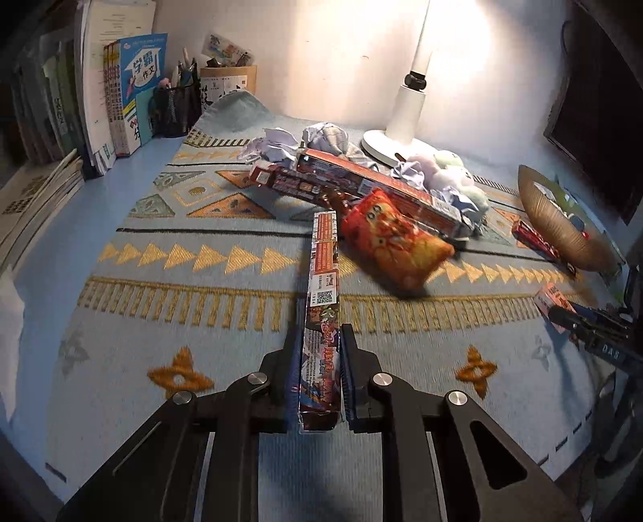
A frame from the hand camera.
What's the extra depth of pixel (x=361, y=229) beyond pixel (x=169, y=370)? ~6.8 cm.
Where along the depth axis is pixel (x=447, y=382), counting from the camera? ~13.8 cm.
distance from camera to pixel (x=153, y=361)? ~12.1 cm.
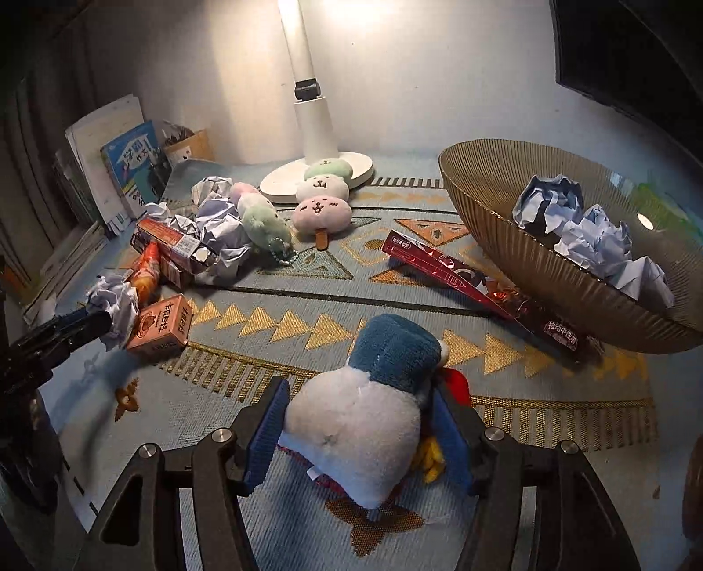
What's the extra depth of pixel (x=512, y=401) beyond pixel (x=404, y=524)? ~2.9 cm.
Where along the depth axis is pixel (x=407, y=250), counting from the camera? ~18.5 cm.
distance from camera to pixel (x=351, y=119)? ~35.4 cm.
